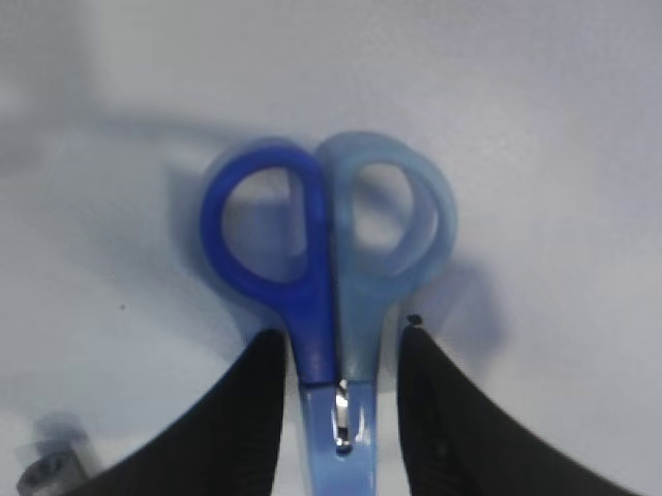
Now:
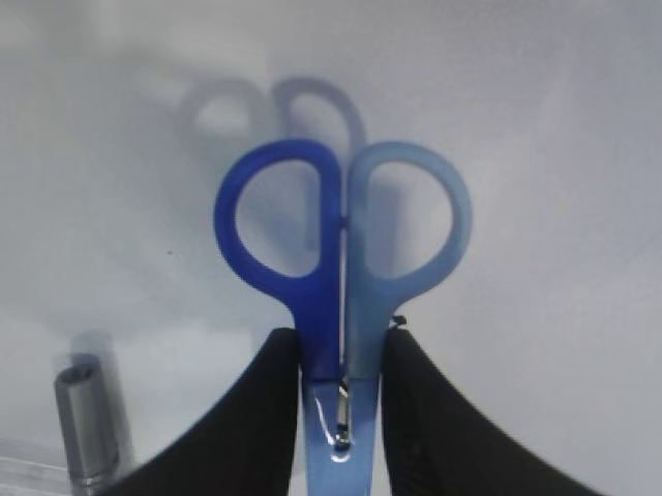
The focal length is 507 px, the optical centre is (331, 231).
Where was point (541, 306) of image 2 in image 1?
[615, 291]
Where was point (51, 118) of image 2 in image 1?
out of view
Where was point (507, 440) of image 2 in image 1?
on the gripper
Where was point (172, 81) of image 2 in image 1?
[71, 86]
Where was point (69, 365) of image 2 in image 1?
[36, 458]
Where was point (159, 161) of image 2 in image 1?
[82, 195]
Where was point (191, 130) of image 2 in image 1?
[114, 147]
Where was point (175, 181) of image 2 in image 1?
[108, 216]
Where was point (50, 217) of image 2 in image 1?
out of view
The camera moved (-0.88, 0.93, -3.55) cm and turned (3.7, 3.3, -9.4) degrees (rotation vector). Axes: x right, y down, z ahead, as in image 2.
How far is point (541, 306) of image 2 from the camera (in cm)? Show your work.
Match in image 1: (615, 291)
Lens distortion: small
With the camera's turn undone = (615, 291) rotated by (-3.7, -3.3, 9.4) degrees = (565, 365)
Shift in y = 365 - 306 = 59 px
Pixels from centre = 365 - 231 = 134 px
Depth = (focal length * move down - pixels from centre * move ahead) / shift = (507 * 0.93 - 134 * (-3.55)) / 59 = (471.51 - (-475.7)) / 59 = 947.21 / 59 = 16.1 cm
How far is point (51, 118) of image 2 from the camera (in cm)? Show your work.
Match in image 1: out of view, so can't triangulate
Estimated depth ~ 12.9 cm
